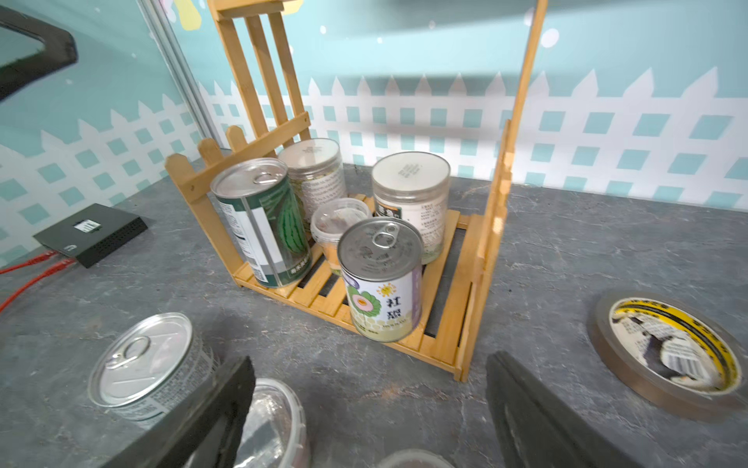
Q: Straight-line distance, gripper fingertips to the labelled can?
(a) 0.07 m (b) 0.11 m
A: (b) 0.11 m
